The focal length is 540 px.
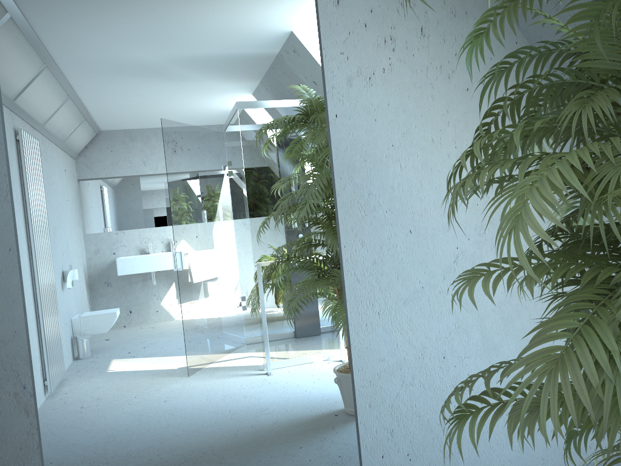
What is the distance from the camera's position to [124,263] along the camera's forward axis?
6.04 feet

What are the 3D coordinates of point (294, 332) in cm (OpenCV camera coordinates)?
(-6, 37, 199)

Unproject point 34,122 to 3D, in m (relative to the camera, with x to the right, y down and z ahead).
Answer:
(-0.91, -0.36, 1.77)

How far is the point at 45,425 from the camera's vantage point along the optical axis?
1.78m

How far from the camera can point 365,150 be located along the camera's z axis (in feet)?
6.72

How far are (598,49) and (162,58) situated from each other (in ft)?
4.48

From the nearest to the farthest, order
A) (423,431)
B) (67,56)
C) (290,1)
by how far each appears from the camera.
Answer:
(67,56), (290,1), (423,431)

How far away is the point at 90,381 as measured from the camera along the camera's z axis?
1813mm

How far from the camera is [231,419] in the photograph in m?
1.94

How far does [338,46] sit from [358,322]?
1042mm

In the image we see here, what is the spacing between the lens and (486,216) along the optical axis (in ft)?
7.16

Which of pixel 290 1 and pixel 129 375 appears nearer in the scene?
pixel 129 375

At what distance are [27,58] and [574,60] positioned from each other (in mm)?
1621

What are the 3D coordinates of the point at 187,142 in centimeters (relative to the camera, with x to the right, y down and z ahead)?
(-43, -32, 189)

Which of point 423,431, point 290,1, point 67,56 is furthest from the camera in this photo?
point 423,431

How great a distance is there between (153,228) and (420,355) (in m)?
1.12

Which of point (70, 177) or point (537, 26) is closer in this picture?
point (70, 177)

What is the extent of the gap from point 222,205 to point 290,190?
0.25 m

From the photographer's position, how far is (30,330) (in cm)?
177

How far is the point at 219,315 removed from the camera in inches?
75.8

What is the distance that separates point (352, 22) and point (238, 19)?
1.42 feet

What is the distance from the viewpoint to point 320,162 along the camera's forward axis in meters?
2.02

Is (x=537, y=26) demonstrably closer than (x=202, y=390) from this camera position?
No
